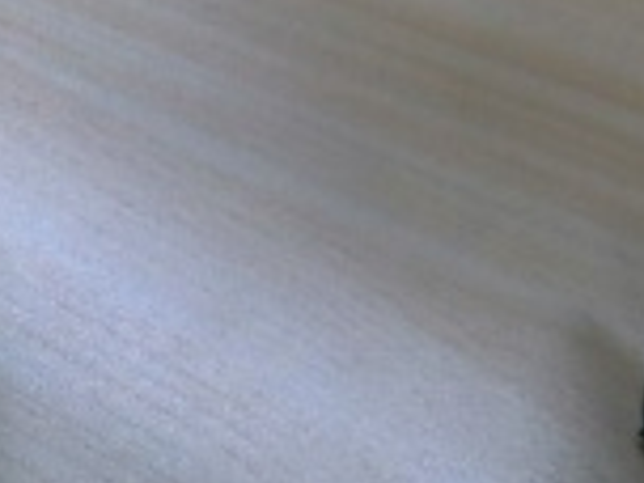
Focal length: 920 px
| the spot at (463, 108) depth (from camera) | 125 millimeters |
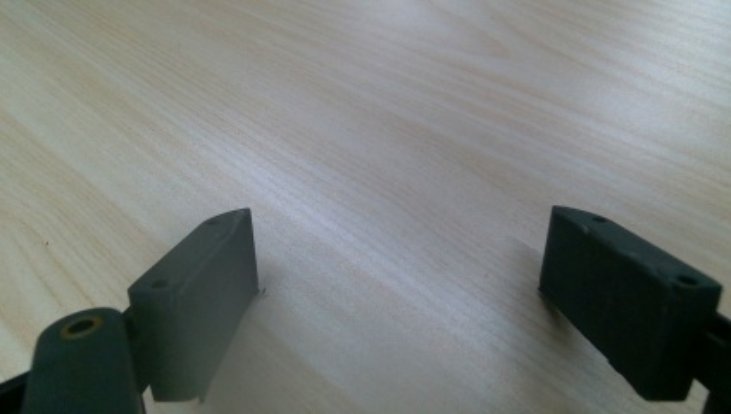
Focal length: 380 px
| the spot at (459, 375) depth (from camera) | 92 millimeters |
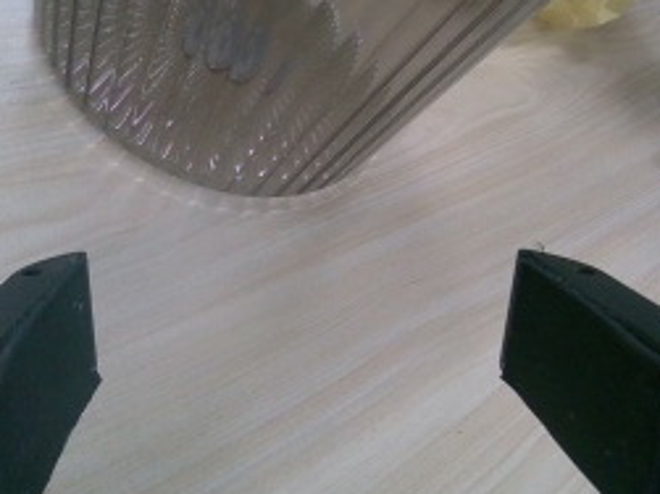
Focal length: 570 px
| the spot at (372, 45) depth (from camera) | 163 millimeters |
